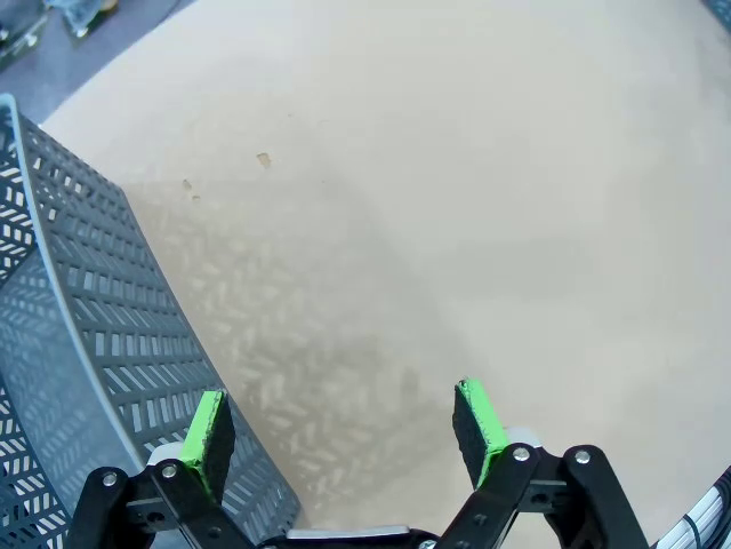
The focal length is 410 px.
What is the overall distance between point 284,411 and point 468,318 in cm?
12.7

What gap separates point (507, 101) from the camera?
0.859 feet

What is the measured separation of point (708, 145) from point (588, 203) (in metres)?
0.152

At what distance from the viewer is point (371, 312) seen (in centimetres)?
24.9

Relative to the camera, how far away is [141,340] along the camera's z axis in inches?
7.16

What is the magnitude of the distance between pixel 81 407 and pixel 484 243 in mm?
311

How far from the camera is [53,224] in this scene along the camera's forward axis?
0.149m

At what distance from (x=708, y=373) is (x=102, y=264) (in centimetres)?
40.5

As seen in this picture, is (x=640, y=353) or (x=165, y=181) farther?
(x=165, y=181)

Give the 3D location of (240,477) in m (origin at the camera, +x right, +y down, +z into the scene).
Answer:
(-0.065, 0.104, 0.191)

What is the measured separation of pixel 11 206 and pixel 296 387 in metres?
0.244

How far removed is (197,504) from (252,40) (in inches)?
12.44

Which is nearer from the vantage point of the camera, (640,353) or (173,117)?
(640,353)

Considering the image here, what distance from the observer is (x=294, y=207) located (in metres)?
0.261

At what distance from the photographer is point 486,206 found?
0.254 metres

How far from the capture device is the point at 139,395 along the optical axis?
0.150 metres

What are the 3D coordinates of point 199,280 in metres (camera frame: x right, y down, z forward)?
(-0.110, 0.002, 0.258)

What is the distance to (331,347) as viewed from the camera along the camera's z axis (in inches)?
9.77

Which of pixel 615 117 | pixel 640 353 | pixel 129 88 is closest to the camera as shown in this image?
pixel 640 353

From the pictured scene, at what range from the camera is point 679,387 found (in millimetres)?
230

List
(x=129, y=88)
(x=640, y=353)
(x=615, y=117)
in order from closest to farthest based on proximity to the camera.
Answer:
(x=640, y=353) → (x=615, y=117) → (x=129, y=88)

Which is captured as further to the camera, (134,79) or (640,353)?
(134,79)

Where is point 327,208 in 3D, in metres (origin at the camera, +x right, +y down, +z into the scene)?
(-0.024, -0.043, 0.259)
